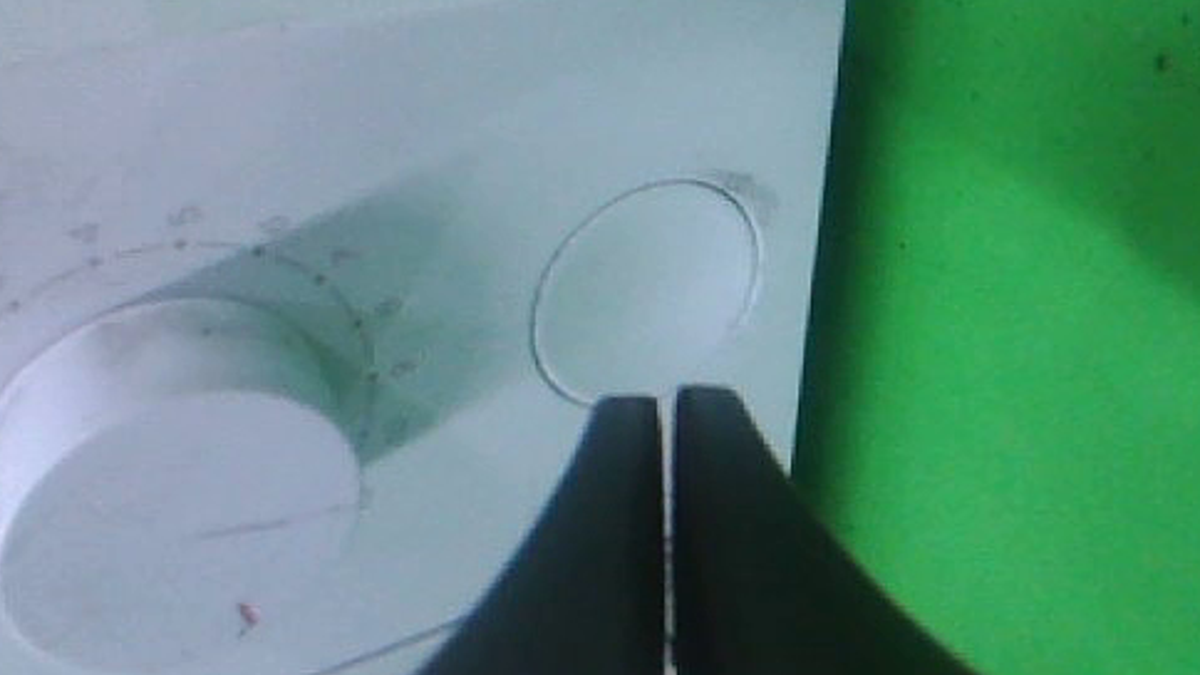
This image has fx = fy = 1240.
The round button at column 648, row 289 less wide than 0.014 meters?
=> no
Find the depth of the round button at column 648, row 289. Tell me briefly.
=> The round button at column 648, row 289 appears at a camera distance of 16.2 centimeters.
